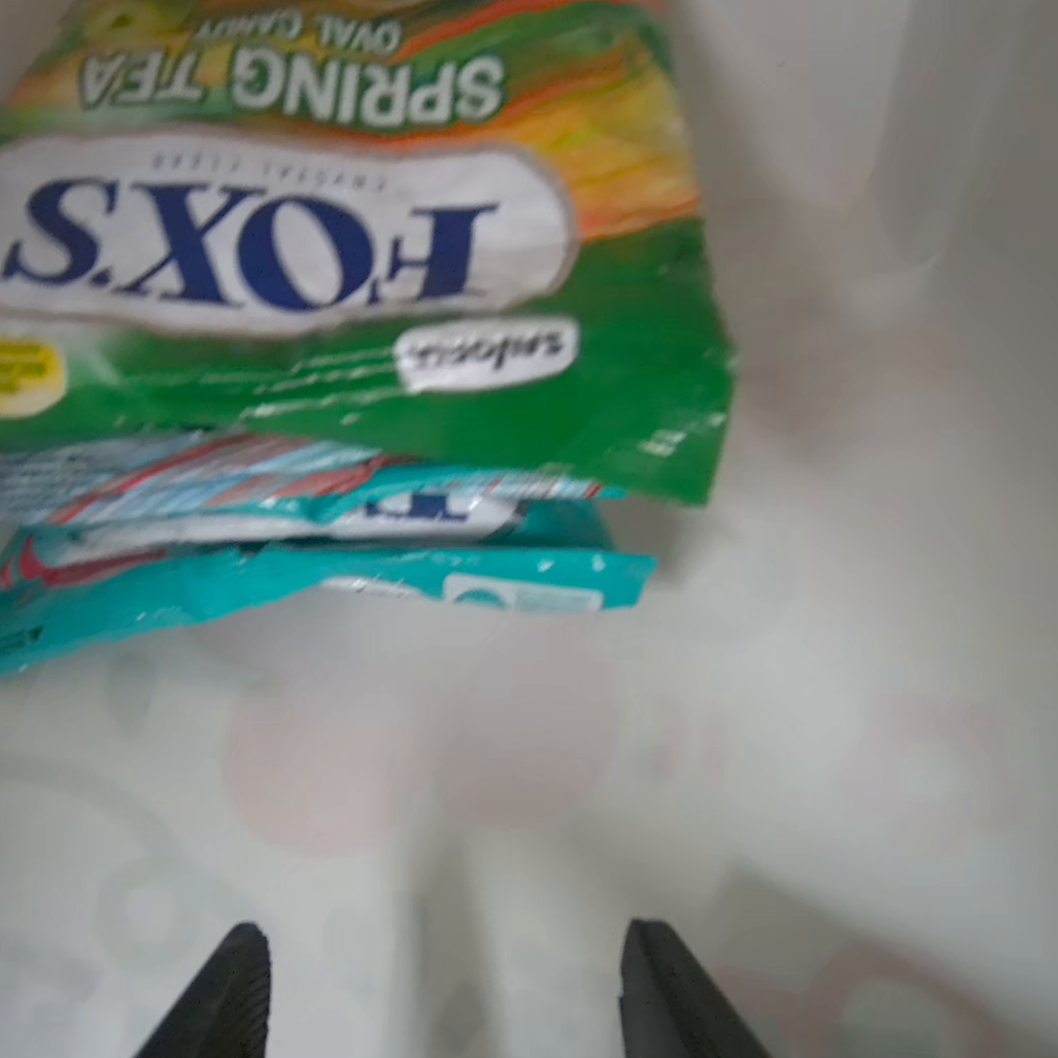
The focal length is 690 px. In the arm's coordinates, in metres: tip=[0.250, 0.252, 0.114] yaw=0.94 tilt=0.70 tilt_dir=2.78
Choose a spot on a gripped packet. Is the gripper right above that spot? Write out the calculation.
Gripped packet: at (325, 196)
Where the gripper would land: (480, 893)
Offset right in the image ≈ -0.020 m
Offset up in the image ≈ 0.115 m
Image right, in the arm's axes = (cos(yaw), sin(yaw)) = (cos(0.94), sin(0.94)) = (0.590, 0.808)
Image up, in the arm's axes = (-sin(yaw), cos(yaw)) = (-0.808, 0.590)
Move = offset right · image right + offset up · image up = -0.020 · (0.590, 0.808) + 0.115 · (-0.808, 0.590) = (-0.105, 0.052) m
Target = tip + move = (0.250, 0.252) + (-0.105, 0.052) = (0.145, 0.304) m
Distance to move = √((-0.105)² + 0.052²) = 0.117 m
Lined up (within 0.02 m)? 0.117 ≥ 0.02, so no
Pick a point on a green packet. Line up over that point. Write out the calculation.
Green packet: at (70, 594)
Where the gripper would land: (480, 893)
Offset right in the image ≈ -0.083 m
Offset up in the image ≈ 0.054 m
Image right, in the arm's axes = (cos(yaw), sin(yaw)) = (cos(0.94), sin(0.94)) = (0.590, 0.808)
Image up, in the arm's axes = (-sin(yaw), cos(yaw)) = (-0.808, 0.590)
Move = offset right · image right + offset up · image up = -0.083 · (0.590, 0.808) + 0.054 · (-0.808, 0.590) = (-0.093, -0.035) m
Target = tip + move = (0.250, 0.252) + (-0.093, -0.035) = (0.157, 0.217) m
Distance to move = √((-0.093)² + (-0.035)²) = 0.099 m
Lined up before moving (within 0.02 m)? 0.099 ≥ 0.02, so no
